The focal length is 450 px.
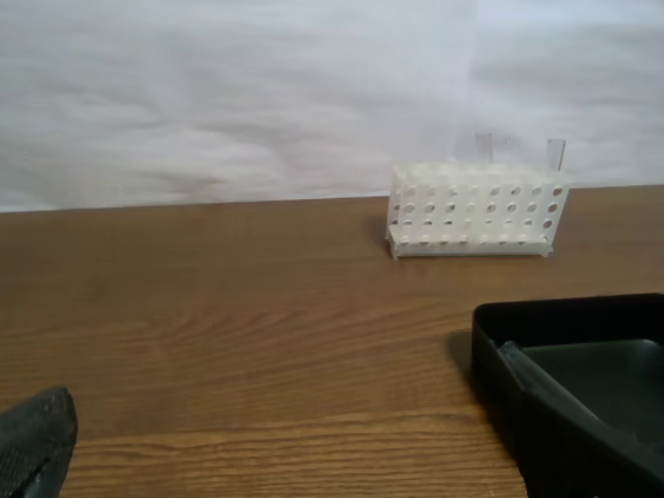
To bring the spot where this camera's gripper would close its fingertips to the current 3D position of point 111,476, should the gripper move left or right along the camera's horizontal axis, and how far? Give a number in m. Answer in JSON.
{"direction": "left", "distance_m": 0.126}

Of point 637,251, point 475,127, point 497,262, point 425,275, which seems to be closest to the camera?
point 425,275

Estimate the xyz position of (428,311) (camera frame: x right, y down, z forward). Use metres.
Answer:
(0.088, 0.058, 0.423)

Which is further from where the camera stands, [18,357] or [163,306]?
[163,306]

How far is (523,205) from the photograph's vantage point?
0.493 meters

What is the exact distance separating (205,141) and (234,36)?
13.5 centimetres

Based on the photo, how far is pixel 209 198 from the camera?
62.0 cm

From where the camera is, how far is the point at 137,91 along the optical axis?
53.3 centimetres

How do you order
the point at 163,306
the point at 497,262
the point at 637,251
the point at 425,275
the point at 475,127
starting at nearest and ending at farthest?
the point at 163,306
the point at 425,275
the point at 497,262
the point at 637,251
the point at 475,127

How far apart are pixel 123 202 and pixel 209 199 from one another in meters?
0.119

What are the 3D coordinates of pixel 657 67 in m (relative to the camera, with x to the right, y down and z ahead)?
(0.435, -0.244, 0.639)

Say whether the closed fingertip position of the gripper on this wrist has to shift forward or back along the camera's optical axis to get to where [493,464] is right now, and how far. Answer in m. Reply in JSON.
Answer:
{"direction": "forward", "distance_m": 0.190}

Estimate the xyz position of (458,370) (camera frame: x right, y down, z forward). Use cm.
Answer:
(9.8, 9.4, 35.9)

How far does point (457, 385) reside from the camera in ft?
1.131

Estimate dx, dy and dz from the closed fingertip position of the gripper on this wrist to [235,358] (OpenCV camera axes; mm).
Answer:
(-69, 53, 259)

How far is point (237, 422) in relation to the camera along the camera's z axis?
0.991ft

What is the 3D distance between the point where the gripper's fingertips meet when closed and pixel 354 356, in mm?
275

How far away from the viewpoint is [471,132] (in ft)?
2.092

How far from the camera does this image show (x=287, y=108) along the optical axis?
1.891 feet

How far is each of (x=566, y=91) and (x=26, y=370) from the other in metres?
0.705

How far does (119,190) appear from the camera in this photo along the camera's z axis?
1.937 feet

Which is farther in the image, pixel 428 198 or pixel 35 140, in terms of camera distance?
pixel 35 140

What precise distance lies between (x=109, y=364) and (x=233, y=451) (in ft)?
0.438

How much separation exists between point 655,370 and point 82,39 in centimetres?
65.2

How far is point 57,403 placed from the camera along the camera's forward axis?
0.085m

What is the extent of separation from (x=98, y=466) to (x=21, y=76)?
1.556ft
